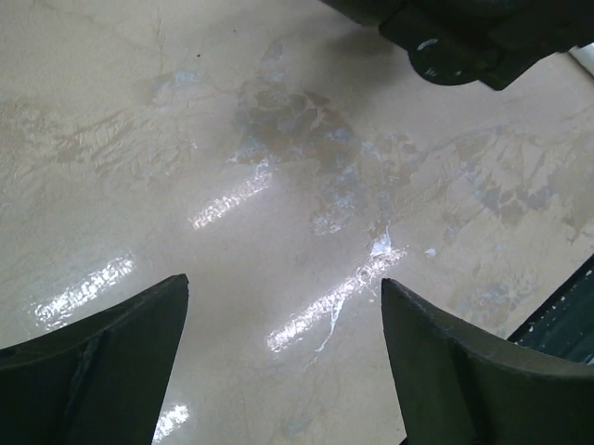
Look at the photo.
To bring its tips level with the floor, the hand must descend 13.8cm.
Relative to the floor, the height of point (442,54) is 13.9cm.
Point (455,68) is 13.5cm above the floor.
